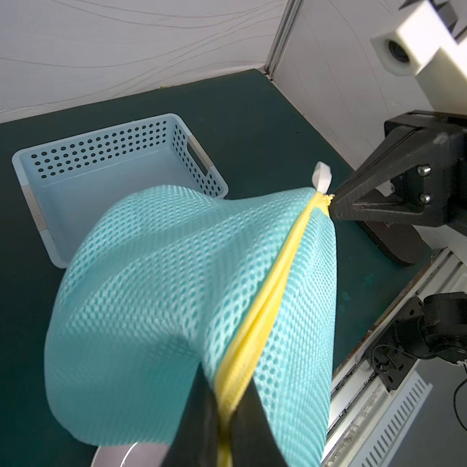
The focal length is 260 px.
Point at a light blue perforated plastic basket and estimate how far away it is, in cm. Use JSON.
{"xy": [77, 174], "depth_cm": 50.0}
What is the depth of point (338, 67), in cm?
71.9
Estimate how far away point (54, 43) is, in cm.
49.6
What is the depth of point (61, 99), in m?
0.576
